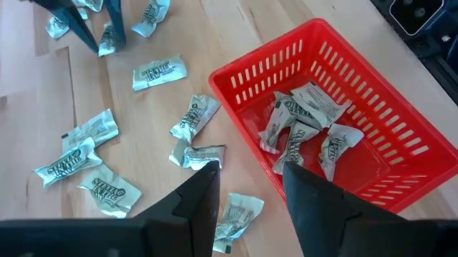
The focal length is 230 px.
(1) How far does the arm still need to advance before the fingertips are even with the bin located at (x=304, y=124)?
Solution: 10.8 cm.
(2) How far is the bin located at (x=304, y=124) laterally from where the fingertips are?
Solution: Right 5.8 cm.
